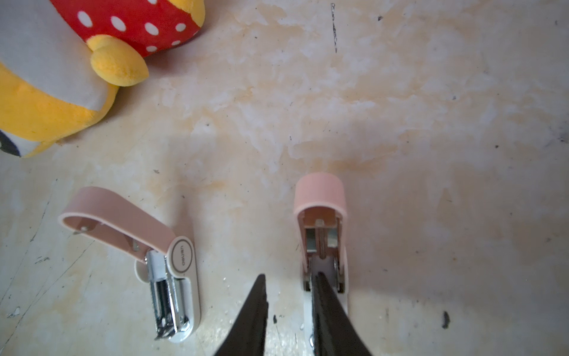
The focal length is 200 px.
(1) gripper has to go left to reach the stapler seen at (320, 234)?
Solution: no
